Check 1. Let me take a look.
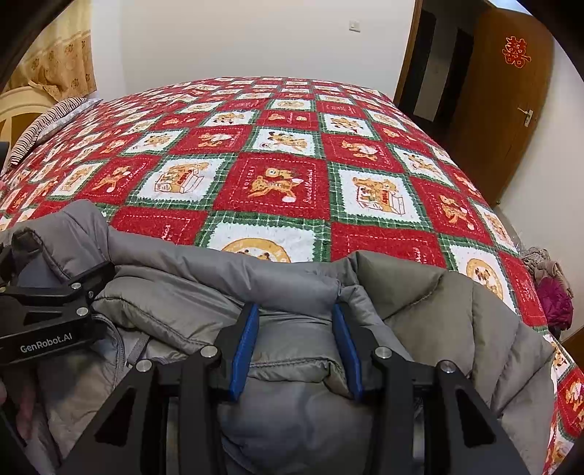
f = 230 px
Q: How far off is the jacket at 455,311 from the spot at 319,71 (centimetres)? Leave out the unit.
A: 183
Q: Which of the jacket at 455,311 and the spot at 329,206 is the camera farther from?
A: spot at 329,206
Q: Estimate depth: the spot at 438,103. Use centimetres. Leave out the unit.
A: 241
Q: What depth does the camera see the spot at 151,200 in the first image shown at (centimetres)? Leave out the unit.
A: 16
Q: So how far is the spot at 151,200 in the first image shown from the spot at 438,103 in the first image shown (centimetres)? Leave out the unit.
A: 401
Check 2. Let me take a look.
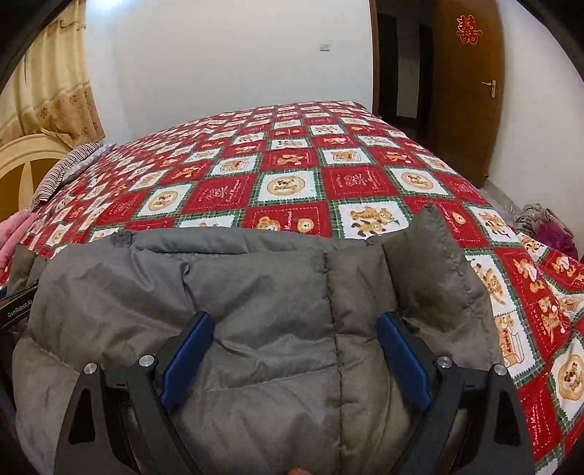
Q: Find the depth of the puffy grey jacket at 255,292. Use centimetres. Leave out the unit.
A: 13
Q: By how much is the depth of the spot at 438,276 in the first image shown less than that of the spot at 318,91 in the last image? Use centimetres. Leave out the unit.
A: 145
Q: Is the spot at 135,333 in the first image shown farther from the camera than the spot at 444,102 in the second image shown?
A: no
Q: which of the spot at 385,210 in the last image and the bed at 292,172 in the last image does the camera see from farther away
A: bed at 292,172 in the last image
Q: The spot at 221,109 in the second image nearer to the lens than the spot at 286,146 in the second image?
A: no
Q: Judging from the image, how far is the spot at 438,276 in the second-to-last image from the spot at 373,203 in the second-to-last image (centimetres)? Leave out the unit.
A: 10
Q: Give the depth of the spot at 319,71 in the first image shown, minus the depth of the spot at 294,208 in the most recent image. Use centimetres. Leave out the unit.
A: 103
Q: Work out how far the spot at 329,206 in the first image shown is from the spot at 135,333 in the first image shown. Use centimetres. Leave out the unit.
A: 16
